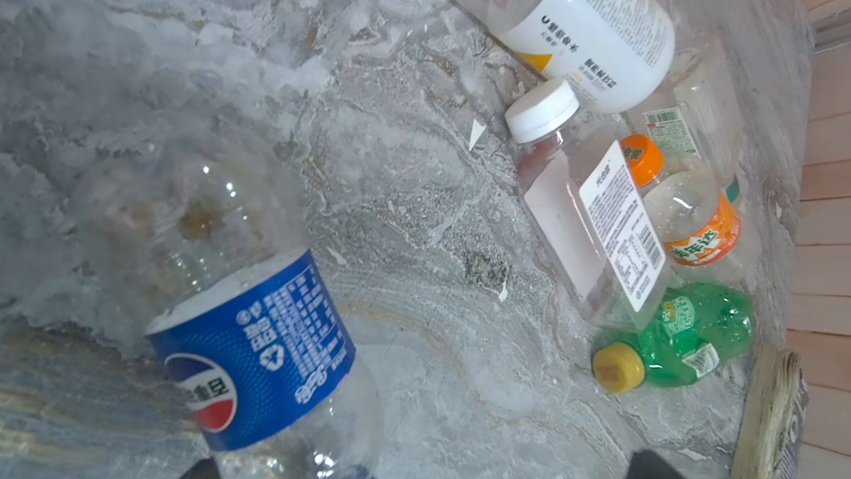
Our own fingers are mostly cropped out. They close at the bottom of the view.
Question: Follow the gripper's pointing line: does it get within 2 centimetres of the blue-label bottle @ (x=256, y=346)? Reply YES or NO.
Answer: NO

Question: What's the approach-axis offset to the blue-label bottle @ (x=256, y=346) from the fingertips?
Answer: 3 centimetres

